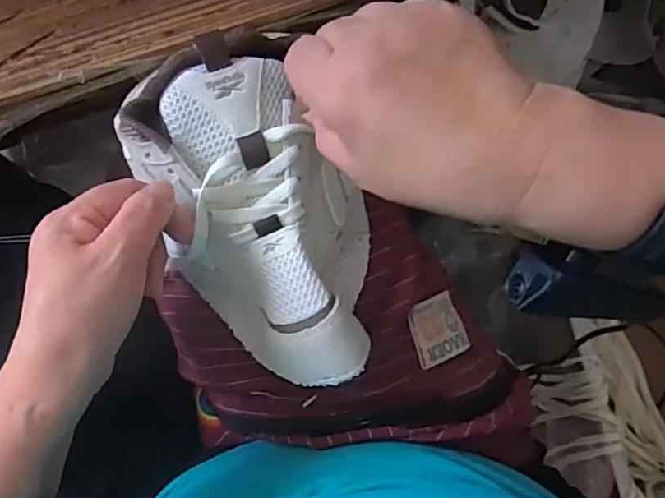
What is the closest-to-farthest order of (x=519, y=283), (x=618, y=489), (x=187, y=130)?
1. (x=519, y=283)
2. (x=187, y=130)
3. (x=618, y=489)

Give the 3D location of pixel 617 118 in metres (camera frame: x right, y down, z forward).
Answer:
(0.107, -0.051, 0.240)

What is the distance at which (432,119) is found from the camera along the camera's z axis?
23.6 centimetres

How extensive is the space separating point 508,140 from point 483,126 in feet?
0.04

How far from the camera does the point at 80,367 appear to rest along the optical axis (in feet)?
0.82

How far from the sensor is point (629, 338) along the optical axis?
0.82 metres

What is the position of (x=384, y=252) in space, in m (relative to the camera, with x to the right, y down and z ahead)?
(0.029, 0.002, 0.361)

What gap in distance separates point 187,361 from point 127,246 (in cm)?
14.0

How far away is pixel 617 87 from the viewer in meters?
0.81

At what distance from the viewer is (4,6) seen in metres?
0.33

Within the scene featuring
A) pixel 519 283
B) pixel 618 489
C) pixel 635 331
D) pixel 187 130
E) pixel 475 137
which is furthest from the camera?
pixel 635 331

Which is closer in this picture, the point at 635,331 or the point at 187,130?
the point at 187,130

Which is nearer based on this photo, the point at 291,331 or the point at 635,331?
the point at 291,331

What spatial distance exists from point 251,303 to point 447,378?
13.5 centimetres

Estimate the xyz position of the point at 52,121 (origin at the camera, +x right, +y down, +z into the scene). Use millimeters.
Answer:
(-195, -89, 373)

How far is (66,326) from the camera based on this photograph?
0.816 ft

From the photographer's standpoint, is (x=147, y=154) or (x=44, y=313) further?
(x=147, y=154)

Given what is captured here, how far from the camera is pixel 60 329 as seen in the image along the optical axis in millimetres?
248

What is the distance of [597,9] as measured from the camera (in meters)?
0.62

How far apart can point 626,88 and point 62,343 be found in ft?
2.56

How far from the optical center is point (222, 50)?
0.32 meters

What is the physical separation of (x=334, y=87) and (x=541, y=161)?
8.6 centimetres

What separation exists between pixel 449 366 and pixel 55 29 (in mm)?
325
